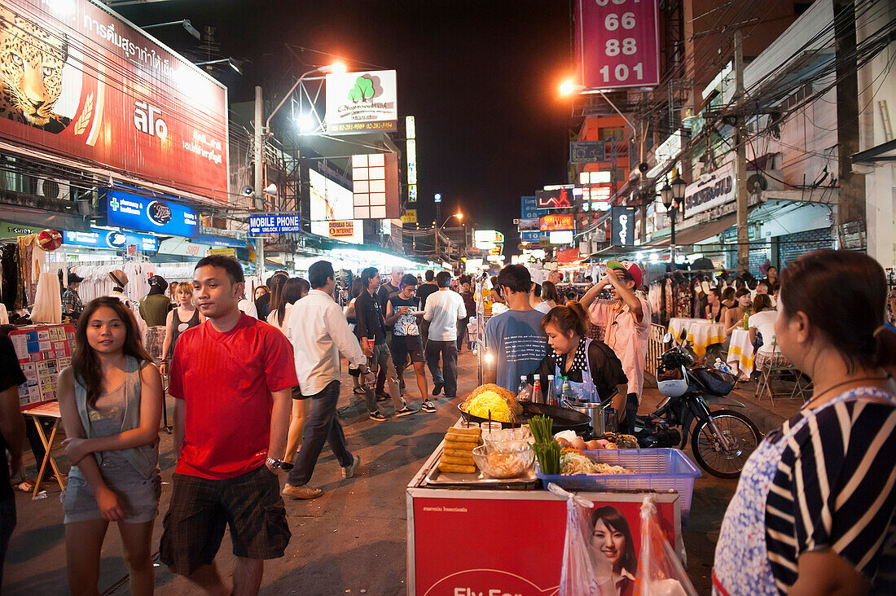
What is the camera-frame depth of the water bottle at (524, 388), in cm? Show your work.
Opposite edges: (527, 375), (523, 401)
True size parallel to the image plane ≈ 20.5 cm
Apparent size = √((527 - 523)² + (401 - 375)²) = 26 px
Focal length ≈ 510 px
Distance from the camera = focal length · true size / apparent size = 510 · 20.5 / 26 = 402.1 cm
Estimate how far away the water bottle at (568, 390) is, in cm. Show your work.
Opposite edges: (565, 378), (564, 406)
True size parallel to the image plane ≈ 21.4 cm
Apparent size = √((565 - 564)² + (406 - 378)²) = 28 px
Distance from the camera = focal length · true size / apparent size = 510 · 21.4 / 28 = 389.8 cm
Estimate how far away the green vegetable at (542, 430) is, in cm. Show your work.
Opposite edges: (541, 414), (541, 443)
True size parallel to the image plane ≈ 16.0 cm
Apparent size = 443 - 414 = 29 px
Distance from the camera = focal length · true size / apparent size = 510 · 16.0 / 29 = 281.4 cm
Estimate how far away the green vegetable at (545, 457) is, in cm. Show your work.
Opposite edges: (551, 439), (551, 474)
True size parallel to the image plane ≈ 18.2 cm
Apparent size = 474 - 439 = 35 px
Distance from the camera = focal length · true size / apparent size = 510 · 18.2 / 35 = 265.2 cm
